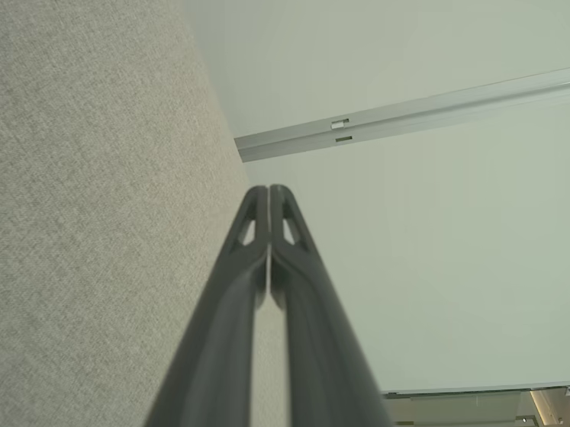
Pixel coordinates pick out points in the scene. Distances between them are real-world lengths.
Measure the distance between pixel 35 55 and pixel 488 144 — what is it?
2.500ft

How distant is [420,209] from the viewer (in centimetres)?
84.7

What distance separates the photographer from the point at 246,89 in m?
0.710

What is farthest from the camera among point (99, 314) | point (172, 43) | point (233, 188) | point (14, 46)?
point (233, 188)

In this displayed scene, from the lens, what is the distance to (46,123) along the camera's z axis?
0.166 metres

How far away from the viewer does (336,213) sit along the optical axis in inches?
34.95

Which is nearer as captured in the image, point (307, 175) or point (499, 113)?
point (499, 113)

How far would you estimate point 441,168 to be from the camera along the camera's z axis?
77.6cm

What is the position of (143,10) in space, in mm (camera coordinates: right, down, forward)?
(-106, -153, 261)

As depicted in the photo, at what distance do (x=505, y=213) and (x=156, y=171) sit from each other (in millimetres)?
806

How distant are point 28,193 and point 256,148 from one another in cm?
66.0

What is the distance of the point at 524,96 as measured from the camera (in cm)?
65.8

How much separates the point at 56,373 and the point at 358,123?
666 millimetres

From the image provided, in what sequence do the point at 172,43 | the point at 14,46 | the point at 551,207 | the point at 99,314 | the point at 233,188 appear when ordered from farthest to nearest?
the point at 551,207 > the point at 233,188 > the point at 172,43 > the point at 99,314 > the point at 14,46

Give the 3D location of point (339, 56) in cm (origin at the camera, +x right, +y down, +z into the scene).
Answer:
(9.7, -27.7, 64.5)

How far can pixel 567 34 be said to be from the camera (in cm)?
58.4

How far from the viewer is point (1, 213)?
14.1 cm

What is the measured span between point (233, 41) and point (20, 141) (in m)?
0.572

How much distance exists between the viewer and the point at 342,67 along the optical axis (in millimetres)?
658

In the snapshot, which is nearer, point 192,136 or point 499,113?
point 192,136

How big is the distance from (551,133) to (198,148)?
2.254ft

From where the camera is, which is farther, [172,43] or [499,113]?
[499,113]

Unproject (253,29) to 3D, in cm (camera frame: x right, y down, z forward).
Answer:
(-5.3, -32.4, 63.0)
